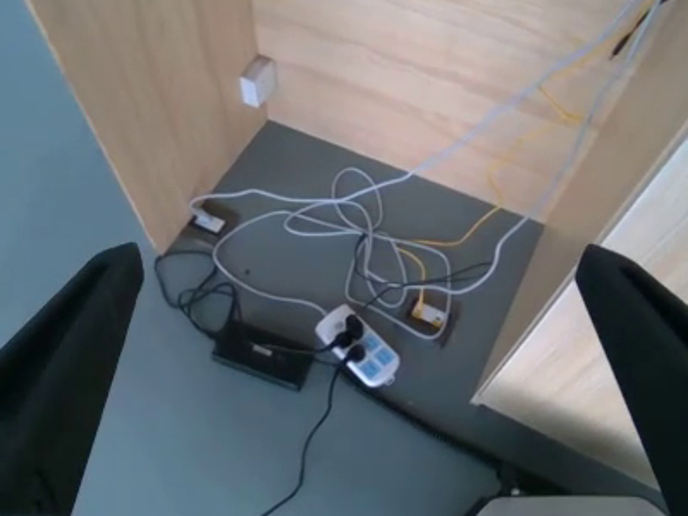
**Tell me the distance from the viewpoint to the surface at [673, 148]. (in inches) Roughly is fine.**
19 in

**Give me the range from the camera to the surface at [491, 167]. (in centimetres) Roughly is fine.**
116 cm

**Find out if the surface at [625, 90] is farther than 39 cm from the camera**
yes

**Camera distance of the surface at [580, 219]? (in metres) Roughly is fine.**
0.75 m

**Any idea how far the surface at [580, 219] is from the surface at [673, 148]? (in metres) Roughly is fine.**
0.27 m

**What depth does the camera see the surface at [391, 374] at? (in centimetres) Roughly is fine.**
106 cm

